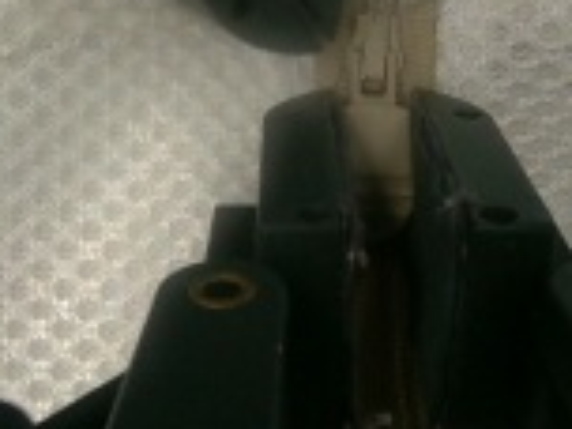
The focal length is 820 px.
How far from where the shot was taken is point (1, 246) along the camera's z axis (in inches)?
4.57

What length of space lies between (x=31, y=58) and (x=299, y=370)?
2.60 inches

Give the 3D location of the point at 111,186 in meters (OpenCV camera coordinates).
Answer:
(-0.025, -0.004, 0.115)

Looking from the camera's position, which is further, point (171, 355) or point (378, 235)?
point (378, 235)

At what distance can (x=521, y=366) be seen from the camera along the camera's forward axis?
0.07 meters

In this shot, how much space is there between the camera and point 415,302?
8.7 cm

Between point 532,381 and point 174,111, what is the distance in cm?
6.3

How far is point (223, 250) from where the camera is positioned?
0.08 metres

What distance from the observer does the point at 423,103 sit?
9.2 cm

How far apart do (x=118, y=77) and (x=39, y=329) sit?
1.45 inches

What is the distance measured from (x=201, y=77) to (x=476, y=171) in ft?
0.16

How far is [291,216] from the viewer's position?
0.07 metres

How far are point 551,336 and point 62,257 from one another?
70mm

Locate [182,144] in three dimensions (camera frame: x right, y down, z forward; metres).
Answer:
(-0.015, -0.010, 0.115)

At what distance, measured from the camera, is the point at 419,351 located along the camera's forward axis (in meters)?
0.09

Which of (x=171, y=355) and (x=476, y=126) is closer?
(x=171, y=355)

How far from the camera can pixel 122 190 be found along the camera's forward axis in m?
0.12

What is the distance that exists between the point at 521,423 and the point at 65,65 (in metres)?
0.08

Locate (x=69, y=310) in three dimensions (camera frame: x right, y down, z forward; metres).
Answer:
(-0.030, 0.013, 0.115)

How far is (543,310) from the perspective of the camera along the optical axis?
0.07 m
